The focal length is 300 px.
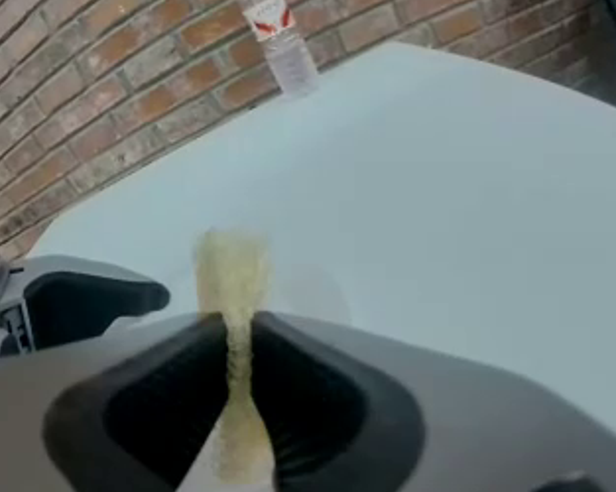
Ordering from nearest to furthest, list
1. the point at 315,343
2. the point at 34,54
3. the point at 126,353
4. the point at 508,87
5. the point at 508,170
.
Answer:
the point at 126,353, the point at 315,343, the point at 508,170, the point at 508,87, the point at 34,54

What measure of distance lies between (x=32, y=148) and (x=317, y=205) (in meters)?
0.613

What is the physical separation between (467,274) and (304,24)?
0.456 m

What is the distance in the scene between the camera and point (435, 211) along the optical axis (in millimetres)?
194

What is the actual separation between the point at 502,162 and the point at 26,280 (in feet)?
1.062

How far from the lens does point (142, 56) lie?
1.226ft

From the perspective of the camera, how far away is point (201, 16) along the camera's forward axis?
35.8 centimetres

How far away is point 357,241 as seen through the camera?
0.205 m

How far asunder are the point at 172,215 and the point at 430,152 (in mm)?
279

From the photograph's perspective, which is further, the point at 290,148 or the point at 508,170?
the point at 290,148

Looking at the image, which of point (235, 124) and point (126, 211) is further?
point (235, 124)

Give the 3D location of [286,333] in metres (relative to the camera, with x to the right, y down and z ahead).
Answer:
(-0.006, 0.028, 0.097)

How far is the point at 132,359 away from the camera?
67 millimetres

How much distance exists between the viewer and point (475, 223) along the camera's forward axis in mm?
176

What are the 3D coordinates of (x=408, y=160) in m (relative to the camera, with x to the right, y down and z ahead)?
(0.083, -0.066, 0.235)

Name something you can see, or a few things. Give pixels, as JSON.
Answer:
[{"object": "yellow sponge", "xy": [233, 258]}]

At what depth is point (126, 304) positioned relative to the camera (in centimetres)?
18.3

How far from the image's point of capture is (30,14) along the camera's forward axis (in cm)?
26.3
